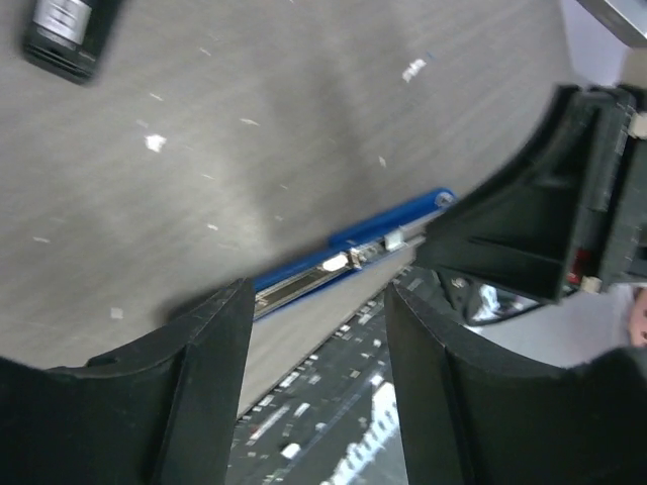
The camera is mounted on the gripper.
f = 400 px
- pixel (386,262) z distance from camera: 35.8 centimetres
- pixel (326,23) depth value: 30.0 centimetres
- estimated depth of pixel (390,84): 34.2 centimetres
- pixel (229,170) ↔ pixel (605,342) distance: 68.6 centimetres
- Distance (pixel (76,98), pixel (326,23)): 18.4 centimetres
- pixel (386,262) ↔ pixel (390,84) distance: 15.5 centimetres
